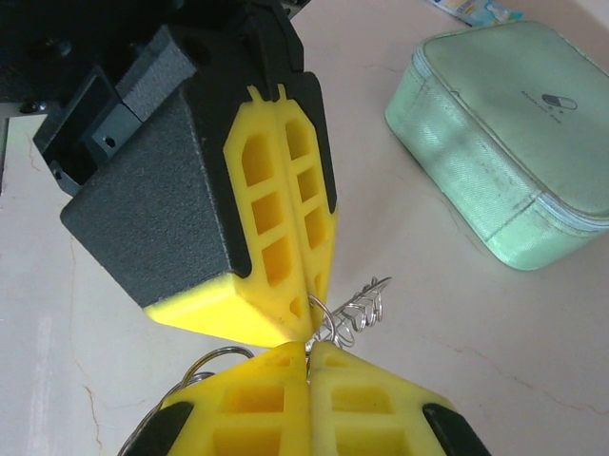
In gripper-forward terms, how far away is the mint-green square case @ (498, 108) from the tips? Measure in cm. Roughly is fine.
30
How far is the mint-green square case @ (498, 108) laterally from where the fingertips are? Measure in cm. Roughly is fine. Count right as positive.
+18
